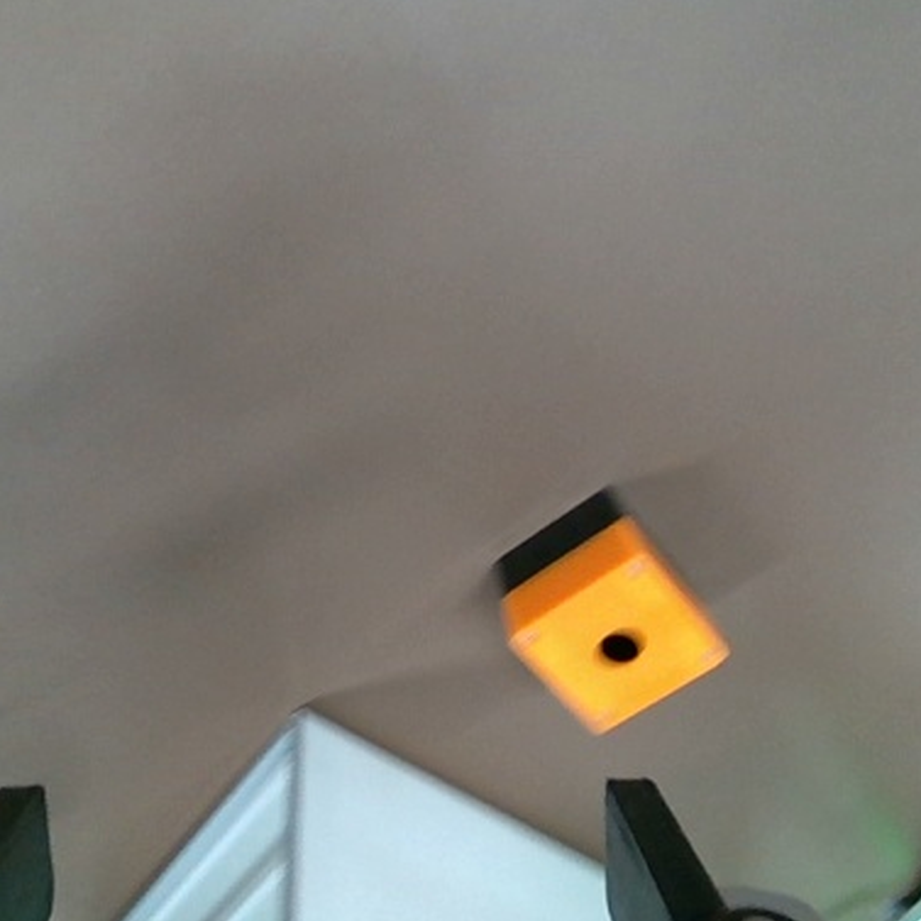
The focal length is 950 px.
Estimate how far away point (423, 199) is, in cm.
40.3
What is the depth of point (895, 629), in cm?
51.8
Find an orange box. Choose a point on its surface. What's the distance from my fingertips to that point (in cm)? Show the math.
Where the fingertips would meet: pixel (326, 800), depth ~ 16.4 cm
Orange box: pixel (604, 621), depth ~ 43.1 cm
Forward = object depth - fingertip depth = 43.1 - 16.4 = 26.7 cm
Right of the fingertips ~ 10.9 cm
Down from the fingertips ~ 1.6 cm
Straight-line distance = sqrt(forward**2 + right**2 + down**2) = sqrt(26.7**2 + 10.9**2 + 1.6**2) = 28.9 cm
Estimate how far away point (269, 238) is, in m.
0.410
